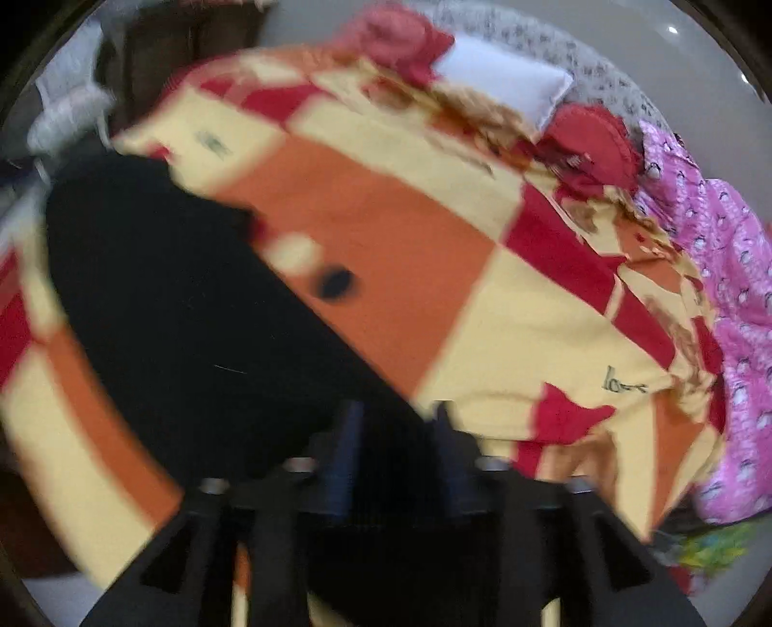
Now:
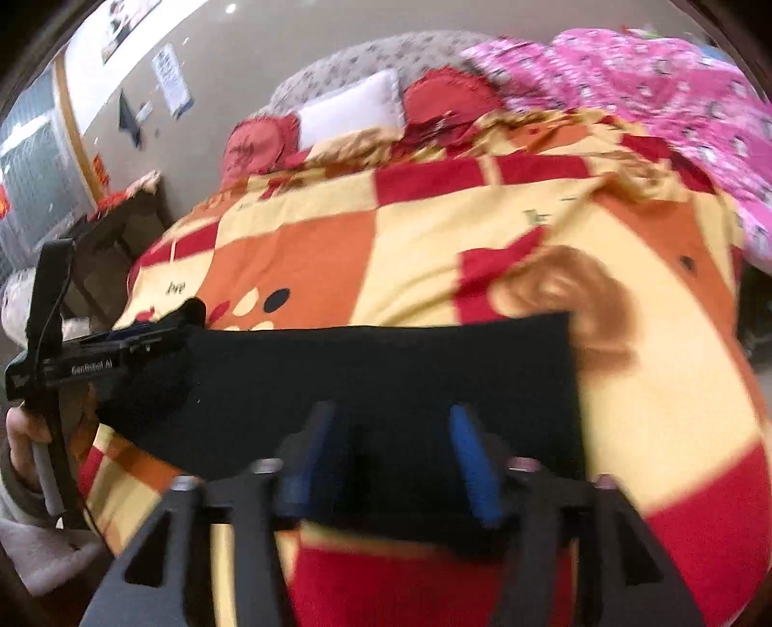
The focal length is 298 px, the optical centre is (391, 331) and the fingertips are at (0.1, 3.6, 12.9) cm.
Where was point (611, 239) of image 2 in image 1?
[640, 433]
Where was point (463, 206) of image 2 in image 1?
[571, 319]
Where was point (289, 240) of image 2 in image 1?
[386, 202]
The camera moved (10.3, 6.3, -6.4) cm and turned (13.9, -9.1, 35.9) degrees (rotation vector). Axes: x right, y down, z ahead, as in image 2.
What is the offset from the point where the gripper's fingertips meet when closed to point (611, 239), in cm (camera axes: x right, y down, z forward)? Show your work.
Same point in image 1: (640, 433)
Lens distortion: too large to triangulate
Estimated depth ≈ 20.0 cm
Right of the camera ≈ 19.4 cm
Down from the camera ≈ -8.1 cm
Offset = (right, down, depth) - fingertips = (19.4, -8.1, 20.0) - (0.1, 3.6, 12.9) = (19.3, -11.7, 7.1) cm
Is that point where the fingertips would close? no
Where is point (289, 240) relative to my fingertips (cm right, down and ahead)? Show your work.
Same point in image 1: (386, 202)
Lens distortion: small
Corrected for the turn = (386, 202) rotated by (-13.9, 9.1, -35.9) degrees = (381, 289)
Shift in x = 381 - 289 = 92 px
Pixels from centre = 381 - 391 = -10 px
Depth = (focal length × move right - pixels from centre × move ahead) / shift = (298 × 10.3 - (-10) × (-6.4)) / 92 = (3069.4 - 64) / 92 = 3005.4 / 92 = 32.7 cm
Right of the camera ≈ -12.0 cm
Down from the camera ≈ -10.8 cm
Offset = (right, down, depth) - fingertips = (-12.0, -10.8, 32.7) - (0.1, 3.6, 12.9) = (-12.1, -14.4, 19.8) cm
Is that point where the fingertips would close? no
